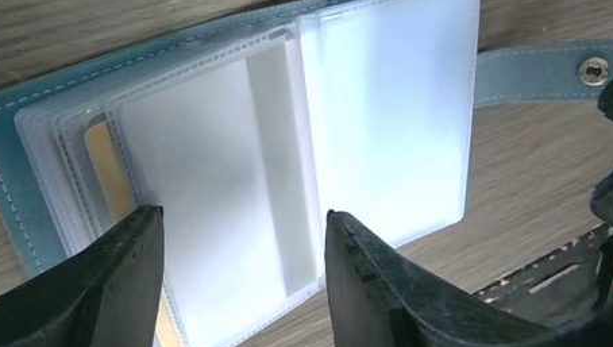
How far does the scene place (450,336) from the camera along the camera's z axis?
6.8cm

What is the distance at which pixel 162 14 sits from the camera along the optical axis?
14.5 cm

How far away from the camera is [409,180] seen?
0.659 feet

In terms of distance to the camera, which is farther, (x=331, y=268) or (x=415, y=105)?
(x=415, y=105)

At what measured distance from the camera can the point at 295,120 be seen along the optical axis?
0.539 feet

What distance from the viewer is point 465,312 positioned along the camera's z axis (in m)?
0.083

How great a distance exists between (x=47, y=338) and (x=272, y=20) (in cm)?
11.0

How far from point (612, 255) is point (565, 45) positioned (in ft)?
0.578

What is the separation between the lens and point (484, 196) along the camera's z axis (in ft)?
0.846

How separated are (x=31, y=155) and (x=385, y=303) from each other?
9.0cm

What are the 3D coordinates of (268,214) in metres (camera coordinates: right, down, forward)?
(-0.012, 0.012, 0.171)

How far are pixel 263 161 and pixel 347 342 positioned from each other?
0.063 metres

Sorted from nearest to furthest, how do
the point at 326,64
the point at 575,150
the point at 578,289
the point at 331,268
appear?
the point at 331,268 → the point at 326,64 → the point at 575,150 → the point at 578,289

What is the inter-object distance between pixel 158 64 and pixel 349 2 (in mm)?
62

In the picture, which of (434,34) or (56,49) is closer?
(56,49)

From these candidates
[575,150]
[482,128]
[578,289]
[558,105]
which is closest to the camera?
[482,128]

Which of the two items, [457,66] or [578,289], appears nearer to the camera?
[457,66]

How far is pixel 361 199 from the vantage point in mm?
193

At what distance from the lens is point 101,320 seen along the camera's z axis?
0.086 metres

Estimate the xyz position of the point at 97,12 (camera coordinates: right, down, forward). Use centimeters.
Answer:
(-5.1, -3.9, 13.6)

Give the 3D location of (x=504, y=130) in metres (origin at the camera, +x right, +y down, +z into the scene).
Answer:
(0.080, -0.018, 0.245)

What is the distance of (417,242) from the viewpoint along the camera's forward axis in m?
0.245

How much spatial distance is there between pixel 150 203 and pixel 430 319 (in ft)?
0.287
